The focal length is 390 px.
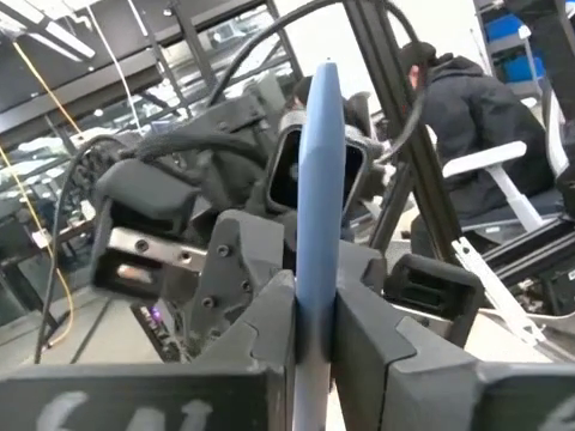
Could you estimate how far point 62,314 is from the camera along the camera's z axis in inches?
166.46

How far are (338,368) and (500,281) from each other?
495 millimetres

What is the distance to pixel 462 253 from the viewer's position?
0.535 meters

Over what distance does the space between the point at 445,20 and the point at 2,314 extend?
5.493 meters

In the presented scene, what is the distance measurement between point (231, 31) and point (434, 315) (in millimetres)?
4456

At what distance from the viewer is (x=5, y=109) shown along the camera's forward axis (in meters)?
3.749

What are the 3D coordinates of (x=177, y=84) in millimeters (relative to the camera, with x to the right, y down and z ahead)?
(-1087, -1296, 3798)

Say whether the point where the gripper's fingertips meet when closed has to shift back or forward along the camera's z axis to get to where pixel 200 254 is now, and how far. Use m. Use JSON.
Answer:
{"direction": "forward", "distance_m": 0.081}

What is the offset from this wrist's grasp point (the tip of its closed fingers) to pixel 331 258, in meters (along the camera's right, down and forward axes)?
(0.004, -0.011, -0.025)

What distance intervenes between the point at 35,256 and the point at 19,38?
84.24 inches

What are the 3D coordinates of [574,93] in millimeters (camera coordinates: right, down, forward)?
(394, -167, 546)

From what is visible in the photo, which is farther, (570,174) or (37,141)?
(37,141)

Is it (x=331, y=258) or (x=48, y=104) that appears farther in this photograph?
(x=48, y=104)

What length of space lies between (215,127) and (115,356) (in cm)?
304.3

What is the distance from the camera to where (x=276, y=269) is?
0.516ft

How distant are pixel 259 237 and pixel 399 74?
1.299ft

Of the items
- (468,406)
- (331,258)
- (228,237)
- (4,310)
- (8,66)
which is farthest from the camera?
(4,310)

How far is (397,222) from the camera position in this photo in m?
0.524

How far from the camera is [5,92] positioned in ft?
12.196

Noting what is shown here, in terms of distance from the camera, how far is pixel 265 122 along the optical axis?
0.803 feet

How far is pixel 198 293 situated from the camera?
0.168m

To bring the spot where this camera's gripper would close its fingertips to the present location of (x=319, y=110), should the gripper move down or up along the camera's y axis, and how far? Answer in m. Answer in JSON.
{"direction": "up", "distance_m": 0.042}

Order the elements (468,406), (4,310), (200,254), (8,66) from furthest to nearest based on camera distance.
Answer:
1. (4,310)
2. (8,66)
3. (200,254)
4. (468,406)

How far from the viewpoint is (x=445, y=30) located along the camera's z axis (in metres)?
3.682

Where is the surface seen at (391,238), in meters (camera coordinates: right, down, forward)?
(0.145, 0.033, 0.551)

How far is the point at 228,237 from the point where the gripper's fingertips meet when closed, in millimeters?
66

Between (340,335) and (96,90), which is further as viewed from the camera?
(96,90)
